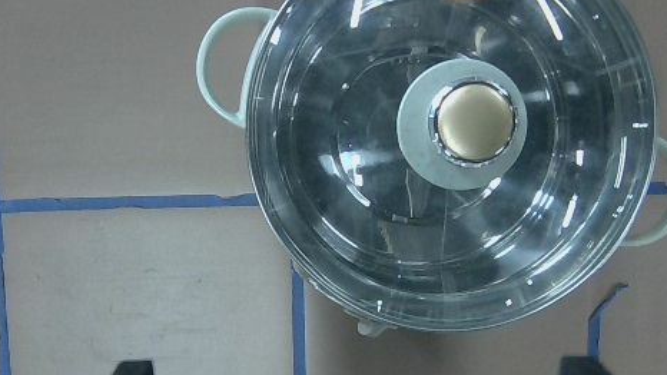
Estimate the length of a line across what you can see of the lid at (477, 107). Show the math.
Real size ≈ 23.6 cm
Opposite edges: (273, 226), (631, 19)
Apparent size = √((631 - 273)² + (226 - 19)²) = 414 px
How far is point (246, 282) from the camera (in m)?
0.534
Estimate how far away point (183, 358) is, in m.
0.540
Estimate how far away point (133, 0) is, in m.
0.512
